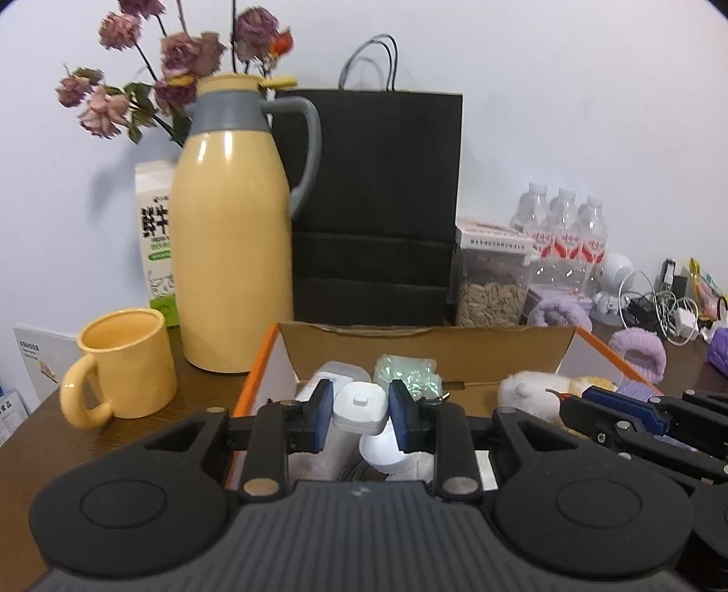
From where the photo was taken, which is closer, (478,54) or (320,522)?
(320,522)

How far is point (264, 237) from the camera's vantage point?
1.048 ft

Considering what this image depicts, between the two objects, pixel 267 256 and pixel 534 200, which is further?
pixel 534 200

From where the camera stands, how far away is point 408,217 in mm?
431

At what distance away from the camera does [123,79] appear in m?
0.43

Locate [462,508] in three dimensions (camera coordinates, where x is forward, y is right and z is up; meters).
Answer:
(0.052, 0.018, -0.037)

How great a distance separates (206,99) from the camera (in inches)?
10.63

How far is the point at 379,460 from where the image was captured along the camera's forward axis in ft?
0.63

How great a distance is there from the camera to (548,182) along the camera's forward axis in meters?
0.51

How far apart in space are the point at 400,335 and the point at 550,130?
469 millimetres

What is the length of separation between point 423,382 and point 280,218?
209mm

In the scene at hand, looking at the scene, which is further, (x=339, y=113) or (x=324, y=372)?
(x=339, y=113)

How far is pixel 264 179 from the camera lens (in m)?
0.31

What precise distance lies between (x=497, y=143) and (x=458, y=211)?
0.14 meters

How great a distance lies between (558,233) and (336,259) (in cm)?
37.1

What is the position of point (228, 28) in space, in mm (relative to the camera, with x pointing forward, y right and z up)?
(413, -234, 481)

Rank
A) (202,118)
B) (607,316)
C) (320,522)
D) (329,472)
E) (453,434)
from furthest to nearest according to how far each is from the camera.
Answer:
(607,316), (202,118), (329,472), (453,434), (320,522)

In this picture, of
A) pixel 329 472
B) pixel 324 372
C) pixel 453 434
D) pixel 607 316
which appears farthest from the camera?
pixel 607 316

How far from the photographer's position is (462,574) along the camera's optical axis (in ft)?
0.12

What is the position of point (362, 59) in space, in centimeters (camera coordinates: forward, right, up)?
(44.3, 0.1, 39.1)

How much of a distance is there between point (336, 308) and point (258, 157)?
0.783ft

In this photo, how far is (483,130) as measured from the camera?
0.48 m

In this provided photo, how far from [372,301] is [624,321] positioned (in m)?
0.52
